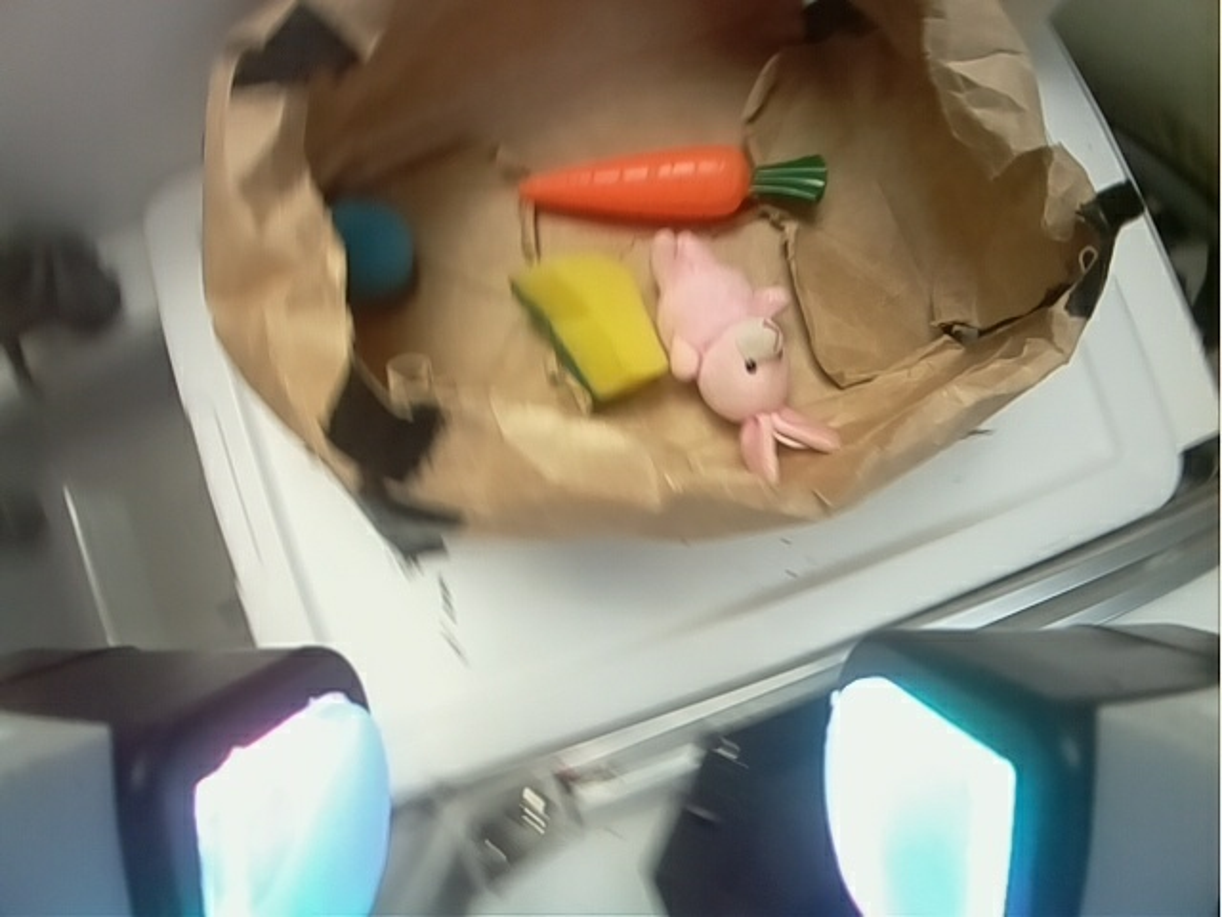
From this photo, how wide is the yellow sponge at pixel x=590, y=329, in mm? 40 millimeters.
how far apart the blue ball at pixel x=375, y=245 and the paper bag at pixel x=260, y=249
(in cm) 7.7 centimeters.
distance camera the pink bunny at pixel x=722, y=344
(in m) 0.238 meters.
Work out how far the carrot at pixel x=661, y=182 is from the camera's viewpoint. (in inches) 9.9 inches.
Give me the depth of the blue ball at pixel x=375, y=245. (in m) 0.245 meters.
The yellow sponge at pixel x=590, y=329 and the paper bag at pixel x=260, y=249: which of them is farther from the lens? The yellow sponge.
